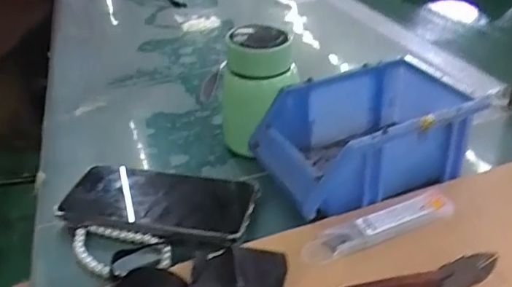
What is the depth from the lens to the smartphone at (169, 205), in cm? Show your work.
Opposite edges: (67, 193), (250, 216)
True span parallel to the image plane ≈ 15.8 cm
Span in pixels = √((250 − 67)² + (216 − 193)²) = 184 px
Focal length ≈ 510 px
Depth = focal length × true span / span in pixels = 510 × 15.8 / 184 = 43.8 cm
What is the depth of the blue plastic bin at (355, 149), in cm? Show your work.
Opposite edges: (263, 164), (491, 100)
True span parallel to the image plane ≈ 21.8 cm
Span in pixels = √((491 − 263)² + (164 − 100)²) = 237 px
Depth = focal length × true span / span in pixels = 510 × 21.8 / 237 = 46.9 cm
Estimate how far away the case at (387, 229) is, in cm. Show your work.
Opposite edges: (302, 255), (449, 199)
True span parallel to the image plane ≈ 12.0 cm
Span in pixels = √((449 − 302)² + (255 − 199)²) = 157 px
Depth = focal length × true span / span in pixels = 510 × 12.0 / 157 = 39.0 cm
